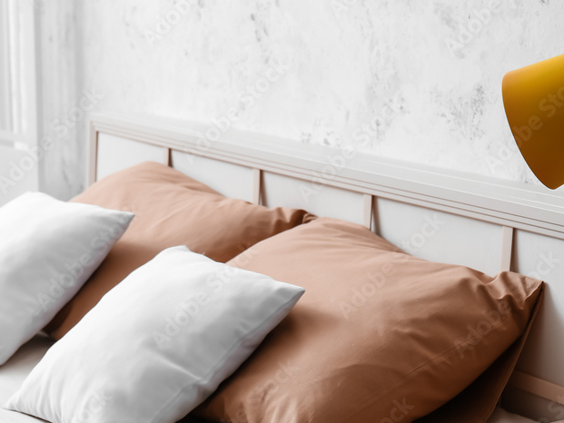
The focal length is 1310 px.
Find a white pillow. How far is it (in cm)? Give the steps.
Pixel: (153, 352)
Opposite edges: (49, 420), (264, 276)
Size in pixels = sqrt((264 - 49)^2 + (420 - 276)^2) = 259 px
True size: about 34.9 cm
Depth = focal length * true size / size in pixels = 1310 * 34.9 / 259 = 176.5 cm
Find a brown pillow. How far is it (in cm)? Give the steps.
Pixel: (368, 354)
Opposite edges: (199, 414), (542, 283)
Size in pixels = sqrt((542 - 199)^2 + (414 - 283)^2) = 367 px
True size: about 48.6 cm
Depth = focal length * true size / size in pixels = 1310 * 48.6 / 367 = 173.5 cm
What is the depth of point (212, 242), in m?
2.118
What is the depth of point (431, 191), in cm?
193.3
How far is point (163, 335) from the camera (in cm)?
176.0
